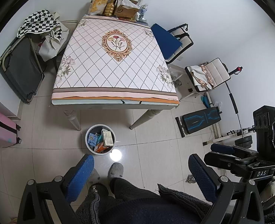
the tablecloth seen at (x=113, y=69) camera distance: 562 millimeters
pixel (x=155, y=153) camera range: 1247 millimeters
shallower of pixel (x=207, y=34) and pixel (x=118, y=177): Pixel (x=118, y=177)
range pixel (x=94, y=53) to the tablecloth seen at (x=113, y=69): 163 millimeters
